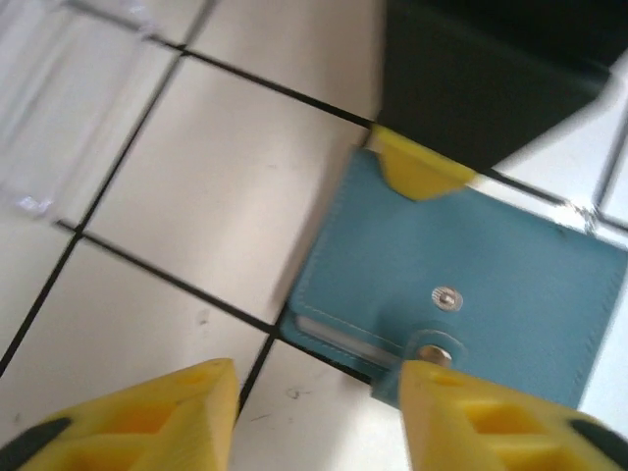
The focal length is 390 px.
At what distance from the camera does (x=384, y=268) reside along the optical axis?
0.470 feet

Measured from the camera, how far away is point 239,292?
16.5cm

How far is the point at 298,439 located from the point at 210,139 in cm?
13.4

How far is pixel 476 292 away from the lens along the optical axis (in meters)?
0.14

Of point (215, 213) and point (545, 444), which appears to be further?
point (215, 213)

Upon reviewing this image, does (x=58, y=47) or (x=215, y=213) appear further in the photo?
(x=58, y=47)

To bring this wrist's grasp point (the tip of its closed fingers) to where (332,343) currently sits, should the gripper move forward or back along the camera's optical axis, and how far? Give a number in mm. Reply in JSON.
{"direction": "forward", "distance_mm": 58}

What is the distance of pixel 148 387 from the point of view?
7.5 centimetres

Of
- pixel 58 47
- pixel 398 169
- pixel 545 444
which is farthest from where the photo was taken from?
pixel 58 47

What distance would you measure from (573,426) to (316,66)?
0.553 ft

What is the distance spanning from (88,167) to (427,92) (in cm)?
15.7

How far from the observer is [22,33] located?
19.5 cm

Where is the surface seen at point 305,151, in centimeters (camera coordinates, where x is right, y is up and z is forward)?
(-0.3, 3.9, 17.4)

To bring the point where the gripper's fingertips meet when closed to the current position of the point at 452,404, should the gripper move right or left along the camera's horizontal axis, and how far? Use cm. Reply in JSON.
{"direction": "right", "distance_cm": 2.4}

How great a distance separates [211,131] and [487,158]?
4.81 inches

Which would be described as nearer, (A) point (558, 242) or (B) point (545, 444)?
(B) point (545, 444)

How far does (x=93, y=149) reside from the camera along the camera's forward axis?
0.18m

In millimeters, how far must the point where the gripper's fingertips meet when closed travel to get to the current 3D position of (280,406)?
71

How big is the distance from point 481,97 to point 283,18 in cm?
13.3

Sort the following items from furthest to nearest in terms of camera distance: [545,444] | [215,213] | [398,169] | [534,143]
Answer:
[215,213] > [398,169] > [534,143] > [545,444]

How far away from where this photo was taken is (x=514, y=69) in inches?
3.16

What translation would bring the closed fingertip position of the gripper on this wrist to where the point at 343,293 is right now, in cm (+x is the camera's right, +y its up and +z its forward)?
(1.0, 1.4, 4.8)

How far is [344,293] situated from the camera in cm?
14.2

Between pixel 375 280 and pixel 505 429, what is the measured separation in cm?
7.5

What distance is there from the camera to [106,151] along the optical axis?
18.1 cm

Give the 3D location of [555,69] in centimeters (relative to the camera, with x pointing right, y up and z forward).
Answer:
(4.8, 3.3, 7.6)

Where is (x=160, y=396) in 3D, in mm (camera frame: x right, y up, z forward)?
(-28, -29, 71)
